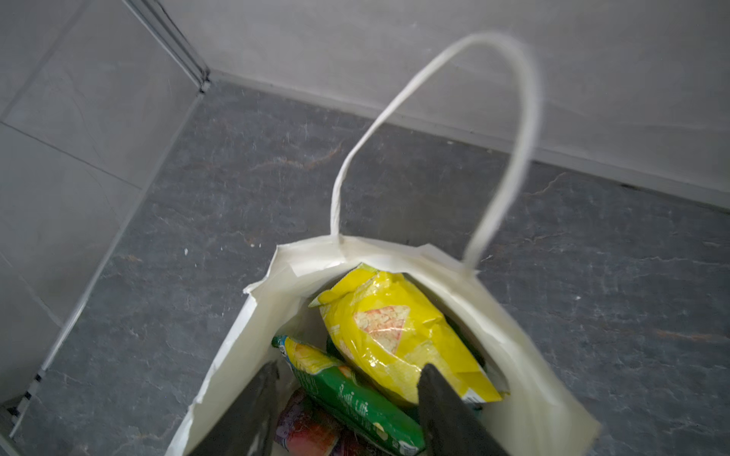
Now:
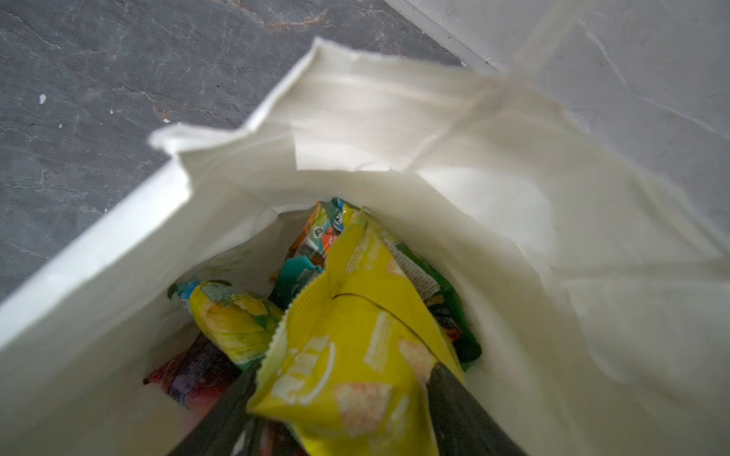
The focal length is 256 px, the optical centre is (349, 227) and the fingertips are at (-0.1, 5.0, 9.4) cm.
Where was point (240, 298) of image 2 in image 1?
[310, 344]
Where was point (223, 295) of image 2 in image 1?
[301, 341]
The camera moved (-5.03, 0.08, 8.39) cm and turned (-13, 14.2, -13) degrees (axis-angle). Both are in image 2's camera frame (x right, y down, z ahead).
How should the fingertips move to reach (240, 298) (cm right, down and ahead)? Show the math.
In image 1: (310, 344)
Lens distortion: small, but non-square pixels can throw off triangulation
Depth by eye ≈ 14.3 cm
Right of the camera ≈ -6.1 cm
Down from the camera ≈ 3.7 cm
From the fingertips = (right, down, depth) − fingertips = (-6.1, 3.7, 14.3) − (-0.1, 5.0, 9.4) = (-6.0, -1.3, 4.9) cm
Between the fingers? no
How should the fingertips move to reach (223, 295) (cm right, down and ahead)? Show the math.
In image 1: (301, 341)
Lens distortion: small, but non-square pixels can throw off triangulation
Depth by eye ≈ 13.8 cm
Right of the camera ≈ -6.8 cm
Down from the camera ≈ 3.4 cm
From the fingertips = (right, down, depth) − fingertips = (-6.8, 3.4, 13.8) − (-0.1, 5.0, 9.4) = (-6.7, -1.6, 4.4) cm
Between the fingers? no
